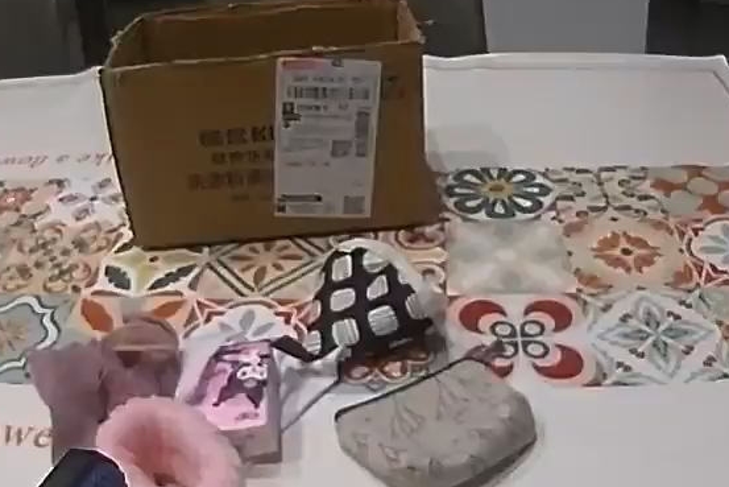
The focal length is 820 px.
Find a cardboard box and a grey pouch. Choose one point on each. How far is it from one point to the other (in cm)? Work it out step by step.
Cardboard box: at (203, 136), depth ≈ 55.6 cm
Grey pouch: at (446, 428), depth ≈ 42.8 cm
Gap across the image ≈ 24.4 cm
Depth gap = 55.6 - 42.8 = 12.8 cm
Straight-line distance = √(gap across the image² + depth gap²) = √(24.4² + 12.8²) = 27.6 cm
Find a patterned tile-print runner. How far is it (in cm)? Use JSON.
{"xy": [680, 273], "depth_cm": 57.4}
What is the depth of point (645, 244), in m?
0.61
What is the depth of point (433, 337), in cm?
51.5
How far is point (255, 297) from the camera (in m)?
0.55
